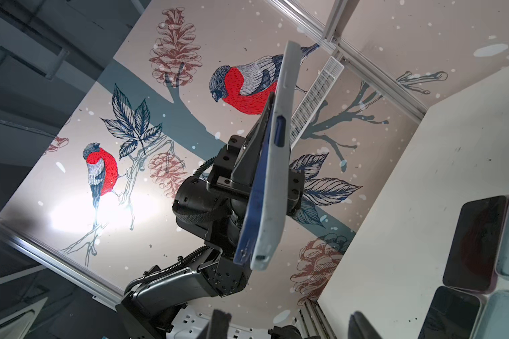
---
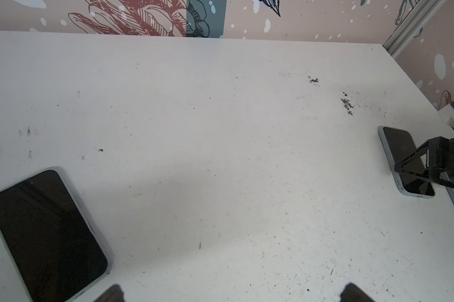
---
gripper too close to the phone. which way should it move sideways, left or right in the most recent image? Right
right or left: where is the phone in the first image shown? Right
